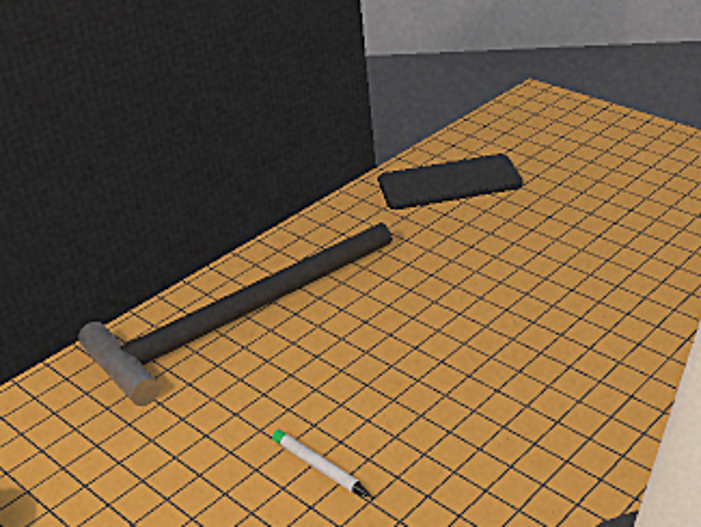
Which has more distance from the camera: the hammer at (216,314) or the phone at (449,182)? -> Looks like the phone.
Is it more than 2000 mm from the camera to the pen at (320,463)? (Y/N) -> N
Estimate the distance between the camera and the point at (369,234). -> Its depth is about 1097 mm.
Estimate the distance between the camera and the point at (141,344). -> 984 mm, roughly.
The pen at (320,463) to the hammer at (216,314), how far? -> Straight line: 218 mm.
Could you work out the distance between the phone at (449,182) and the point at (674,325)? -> ~336 mm
